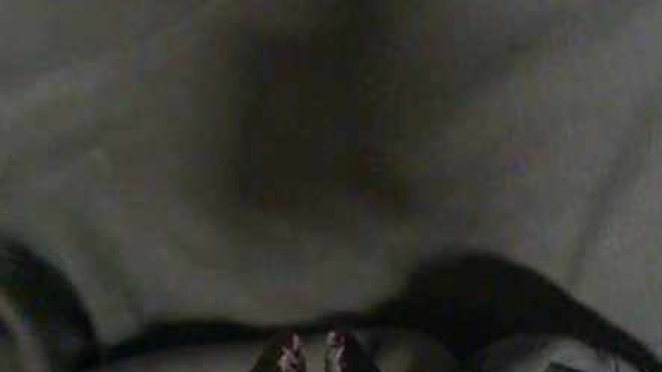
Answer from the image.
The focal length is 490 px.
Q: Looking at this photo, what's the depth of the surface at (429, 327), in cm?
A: 15.6
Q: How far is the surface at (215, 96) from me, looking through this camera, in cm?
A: 16.5
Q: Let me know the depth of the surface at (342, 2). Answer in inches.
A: 6.3
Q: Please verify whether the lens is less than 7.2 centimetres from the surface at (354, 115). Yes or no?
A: No
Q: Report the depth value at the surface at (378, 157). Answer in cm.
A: 15.9
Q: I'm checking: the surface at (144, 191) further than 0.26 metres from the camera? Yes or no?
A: No
